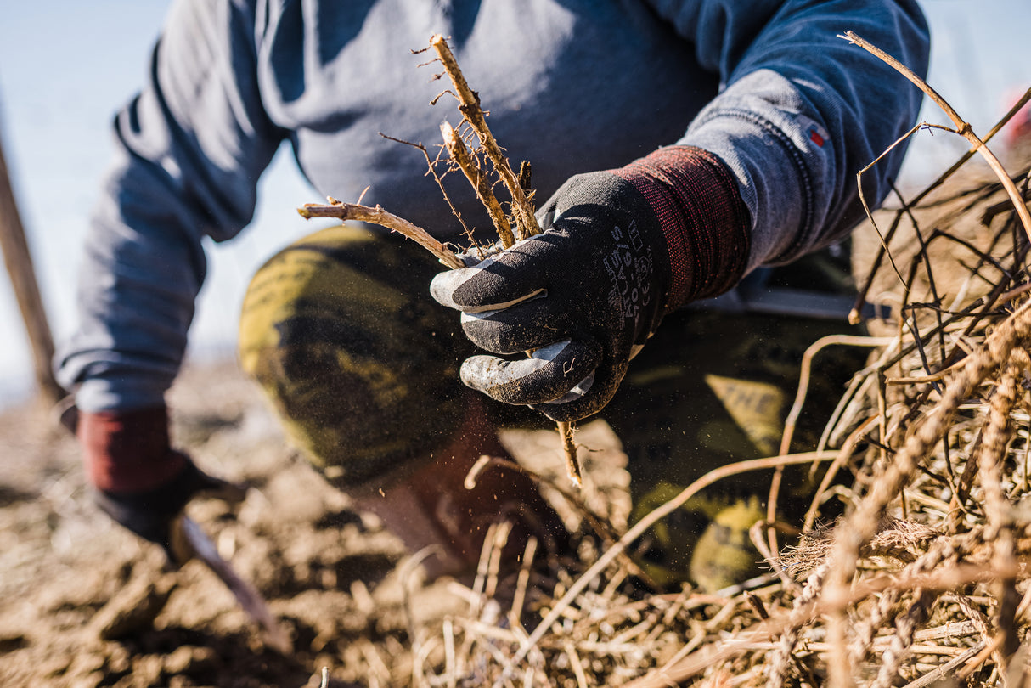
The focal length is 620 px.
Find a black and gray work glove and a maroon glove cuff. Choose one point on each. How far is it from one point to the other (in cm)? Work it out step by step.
Black and gray work glove: at (597, 279), depth ≈ 32.6 cm
Maroon glove cuff: at (695, 220), depth ≈ 35.9 cm
Offset in the image plane ≈ 7.2 cm
Depth offset = 35.9 − 32.6 = 3.3 cm
Straight-line distance = √(offset in the image plane² + depth offset²) = √(7.2² + 3.3²) = 7.9 cm
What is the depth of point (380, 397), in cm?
46.6
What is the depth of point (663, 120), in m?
0.483
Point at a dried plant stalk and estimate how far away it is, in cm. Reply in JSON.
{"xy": [487, 139], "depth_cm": 30.3}
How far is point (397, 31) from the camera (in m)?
0.485
